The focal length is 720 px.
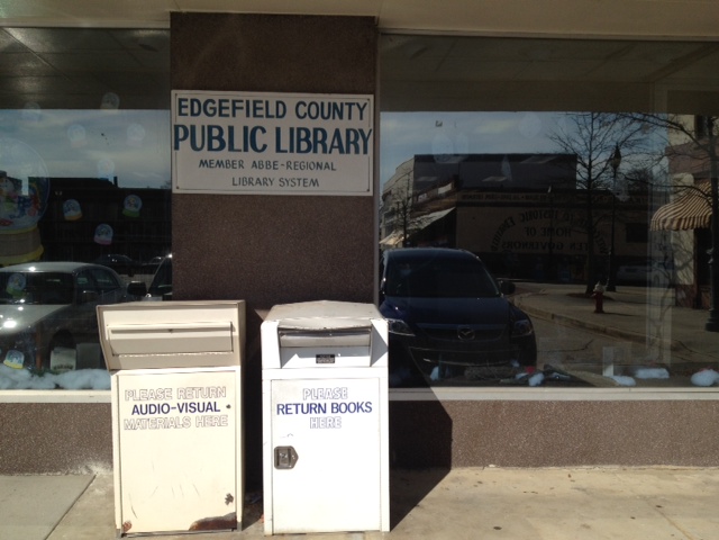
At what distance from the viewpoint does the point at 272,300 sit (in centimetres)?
524

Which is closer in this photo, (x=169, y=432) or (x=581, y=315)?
(x=169, y=432)

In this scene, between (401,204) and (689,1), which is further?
(401,204)

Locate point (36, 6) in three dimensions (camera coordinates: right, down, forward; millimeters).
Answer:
(-2218, -1809, 4977)

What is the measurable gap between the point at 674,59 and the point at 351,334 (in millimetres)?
3841

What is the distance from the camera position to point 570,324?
20.2ft

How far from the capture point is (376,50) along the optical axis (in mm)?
5234

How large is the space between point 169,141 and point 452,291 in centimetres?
251

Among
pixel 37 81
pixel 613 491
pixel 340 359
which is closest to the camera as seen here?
pixel 340 359

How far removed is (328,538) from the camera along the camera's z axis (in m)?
4.27

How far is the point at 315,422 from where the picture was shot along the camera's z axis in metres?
4.18

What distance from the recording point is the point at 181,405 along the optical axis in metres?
4.22

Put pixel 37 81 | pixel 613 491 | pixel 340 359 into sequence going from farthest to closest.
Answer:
pixel 37 81 → pixel 613 491 → pixel 340 359

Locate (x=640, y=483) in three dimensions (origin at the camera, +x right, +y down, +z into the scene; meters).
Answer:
(2.02, 1.53, 5.19)

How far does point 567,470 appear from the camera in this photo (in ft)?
17.7

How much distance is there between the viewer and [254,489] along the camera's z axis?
5008mm

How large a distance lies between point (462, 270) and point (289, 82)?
2.01 metres

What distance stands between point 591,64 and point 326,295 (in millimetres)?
2979

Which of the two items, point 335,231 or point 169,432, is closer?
point 169,432

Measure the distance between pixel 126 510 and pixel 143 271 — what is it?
2.10 metres

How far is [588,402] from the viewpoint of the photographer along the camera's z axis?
5438 mm

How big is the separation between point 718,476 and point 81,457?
4.69 m

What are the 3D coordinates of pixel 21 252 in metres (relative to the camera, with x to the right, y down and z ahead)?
(-2.79, -0.14, 5.99)
